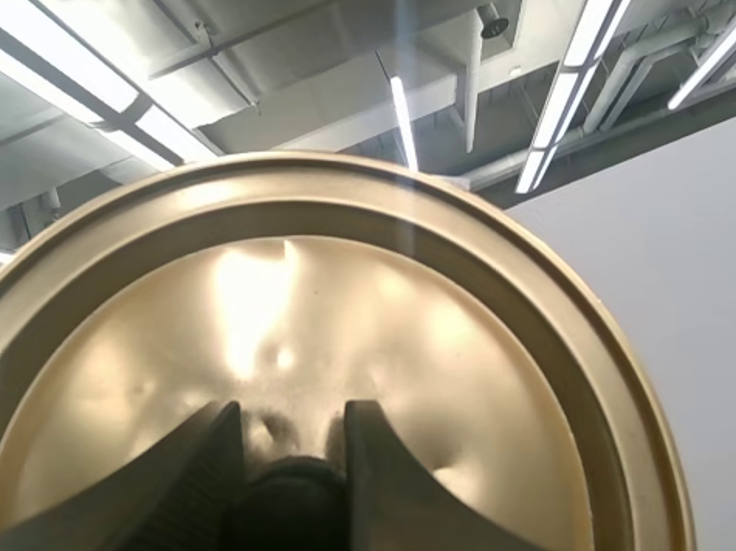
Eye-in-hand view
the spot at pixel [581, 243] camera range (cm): 89
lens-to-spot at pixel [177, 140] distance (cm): 186
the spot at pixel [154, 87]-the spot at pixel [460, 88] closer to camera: spot at pixel [154, 87]
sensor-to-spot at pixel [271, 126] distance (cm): 319
